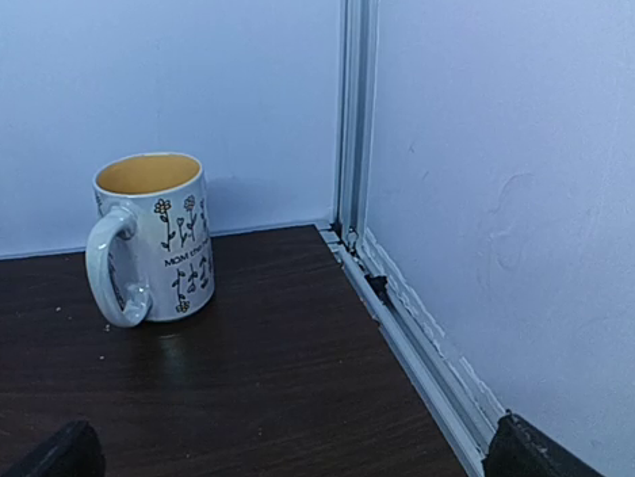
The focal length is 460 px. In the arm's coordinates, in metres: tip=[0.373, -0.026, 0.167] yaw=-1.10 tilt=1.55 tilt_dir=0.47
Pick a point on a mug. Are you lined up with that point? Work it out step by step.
Mug: pixel (152, 239)
Spot straight below the gripper: below the image
Error right in the image: about -0.099 m
Error up in the image: about 0.219 m
Image right, in the arm's axes = (cos(yaw), sin(yaw)) = (cos(-1.10), sin(-1.10)) = (0.454, -0.891)
Image up, in the arm's axes = (-sin(yaw), cos(yaw)) = (0.891, 0.454)
Move = error right * image right + error up * image up = -0.099 * (0.454, -0.891) + 0.219 * (0.891, 0.454) = (0.150, 0.188) m
Target = tip + move = (0.373, -0.026) + (0.150, 0.188) = (0.523, 0.162) m
Length of the move = sqrt(0.150^2 + 0.188^2) = 0.241 m
Lined up (within 0.02 m)? 0.241 >= 0.02, so no
